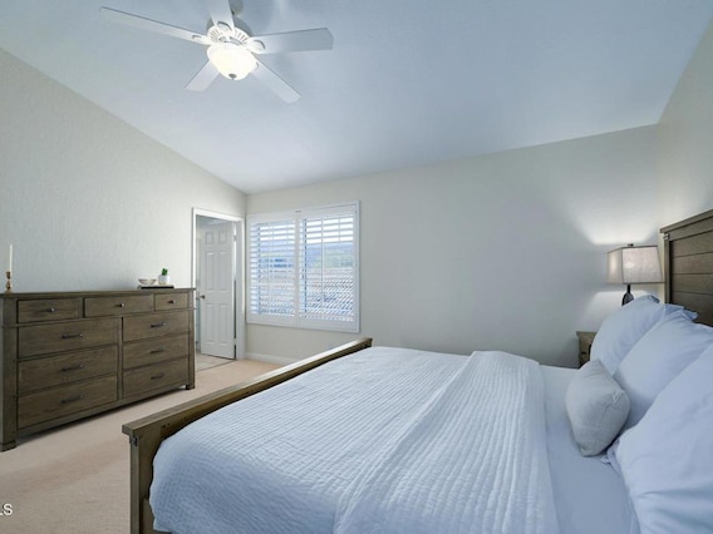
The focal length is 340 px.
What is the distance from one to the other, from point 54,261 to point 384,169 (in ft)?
10.9

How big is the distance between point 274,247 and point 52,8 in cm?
293

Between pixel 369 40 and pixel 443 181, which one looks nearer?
pixel 369 40

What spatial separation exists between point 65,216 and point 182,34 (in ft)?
7.45

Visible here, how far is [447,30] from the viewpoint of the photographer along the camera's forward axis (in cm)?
210

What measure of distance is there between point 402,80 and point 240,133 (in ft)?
5.96

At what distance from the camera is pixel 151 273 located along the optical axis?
380 centimetres

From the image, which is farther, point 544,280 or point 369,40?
point 544,280

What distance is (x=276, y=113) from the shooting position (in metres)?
3.12

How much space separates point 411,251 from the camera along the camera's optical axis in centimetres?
371

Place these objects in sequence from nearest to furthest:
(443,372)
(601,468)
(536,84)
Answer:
(601,468), (443,372), (536,84)

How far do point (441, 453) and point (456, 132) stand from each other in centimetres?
280

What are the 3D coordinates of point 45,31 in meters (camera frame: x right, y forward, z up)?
(-2.33, 2.55, 1.77)

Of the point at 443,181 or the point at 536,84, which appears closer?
the point at 536,84

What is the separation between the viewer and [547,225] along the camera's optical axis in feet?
10.1

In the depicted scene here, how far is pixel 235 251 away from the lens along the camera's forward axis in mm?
4880

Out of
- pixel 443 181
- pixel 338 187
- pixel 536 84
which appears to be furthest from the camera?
pixel 338 187

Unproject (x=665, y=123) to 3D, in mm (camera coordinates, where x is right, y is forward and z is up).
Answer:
(2368, 2551, 1100)

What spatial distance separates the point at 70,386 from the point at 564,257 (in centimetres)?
433

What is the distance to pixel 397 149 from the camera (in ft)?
11.3

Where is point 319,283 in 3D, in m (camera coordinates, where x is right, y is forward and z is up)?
(-0.47, 4.28, -0.21)

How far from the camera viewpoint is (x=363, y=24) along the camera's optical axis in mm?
2136

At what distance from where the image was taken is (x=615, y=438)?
1.09 metres
